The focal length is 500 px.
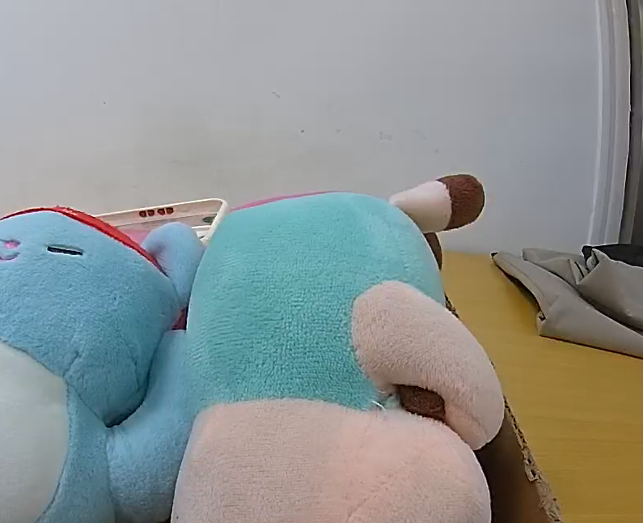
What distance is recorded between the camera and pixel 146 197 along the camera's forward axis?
86.1cm

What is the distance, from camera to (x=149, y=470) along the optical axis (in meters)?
0.156

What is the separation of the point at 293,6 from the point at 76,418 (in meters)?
0.807

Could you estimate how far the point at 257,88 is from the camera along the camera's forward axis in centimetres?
81.9

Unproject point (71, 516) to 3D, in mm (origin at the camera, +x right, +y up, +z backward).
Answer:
(-79, -78, -128)

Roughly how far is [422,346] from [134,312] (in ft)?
0.372

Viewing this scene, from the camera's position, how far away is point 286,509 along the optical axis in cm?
10.1

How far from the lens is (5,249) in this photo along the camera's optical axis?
0.162 meters

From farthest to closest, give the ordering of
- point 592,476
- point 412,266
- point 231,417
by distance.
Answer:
1. point 592,476
2. point 412,266
3. point 231,417

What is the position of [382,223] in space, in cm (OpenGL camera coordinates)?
(1.9, 1.2, -15.6)

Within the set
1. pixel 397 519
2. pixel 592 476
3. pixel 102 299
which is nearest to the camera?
pixel 397 519

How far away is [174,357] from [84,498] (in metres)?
0.071

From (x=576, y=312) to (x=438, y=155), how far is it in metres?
0.421

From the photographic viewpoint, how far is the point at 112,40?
0.791m

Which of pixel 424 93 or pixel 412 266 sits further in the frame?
pixel 424 93

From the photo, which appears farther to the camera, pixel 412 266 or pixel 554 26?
pixel 554 26

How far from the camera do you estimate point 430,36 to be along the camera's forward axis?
79.0cm

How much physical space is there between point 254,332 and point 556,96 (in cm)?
87.7

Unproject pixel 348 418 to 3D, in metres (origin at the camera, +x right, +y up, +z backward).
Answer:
(0.007, -0.037, -0.115)

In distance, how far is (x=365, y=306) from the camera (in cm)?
12.9

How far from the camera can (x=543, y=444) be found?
0.299 m

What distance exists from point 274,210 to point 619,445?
303 mm

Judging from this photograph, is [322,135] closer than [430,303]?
No
